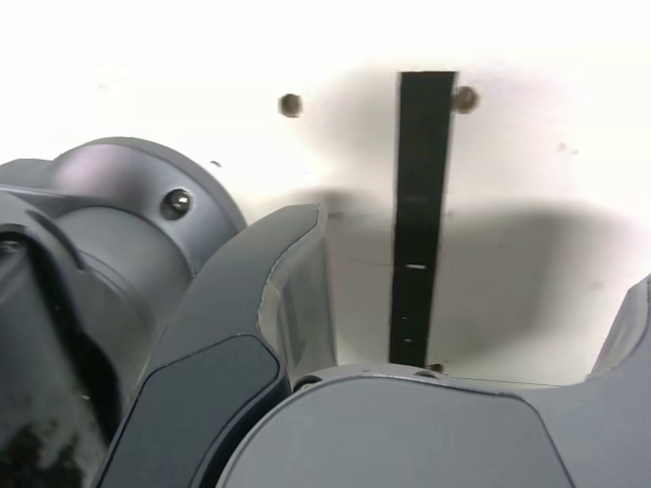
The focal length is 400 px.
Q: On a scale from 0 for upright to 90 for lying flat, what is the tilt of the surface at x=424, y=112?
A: 90°.
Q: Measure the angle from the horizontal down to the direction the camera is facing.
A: 60°.
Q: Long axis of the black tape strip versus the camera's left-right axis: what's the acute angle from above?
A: 87°.
